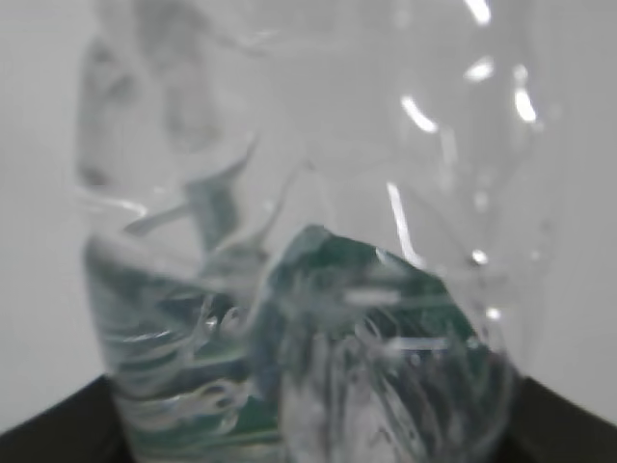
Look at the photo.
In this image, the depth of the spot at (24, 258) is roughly 29.2 centimetres.
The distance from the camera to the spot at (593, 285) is 29.1 centimetres.
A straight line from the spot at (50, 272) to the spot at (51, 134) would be 8.6 centimetres long.
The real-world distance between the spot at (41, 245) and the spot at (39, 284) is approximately 2.4 centimetres.
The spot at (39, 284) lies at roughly 29.3 centimetres from the camera.
